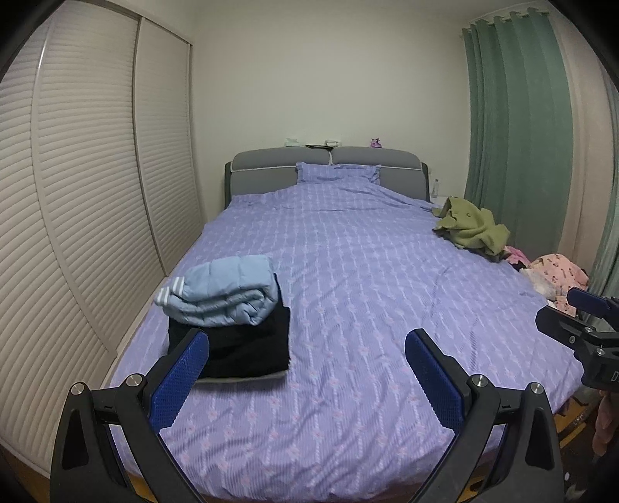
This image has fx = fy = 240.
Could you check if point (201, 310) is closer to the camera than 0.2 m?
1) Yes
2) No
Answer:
2)
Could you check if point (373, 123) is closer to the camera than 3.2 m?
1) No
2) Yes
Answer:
2)
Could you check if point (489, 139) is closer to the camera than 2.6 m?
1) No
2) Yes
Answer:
2)
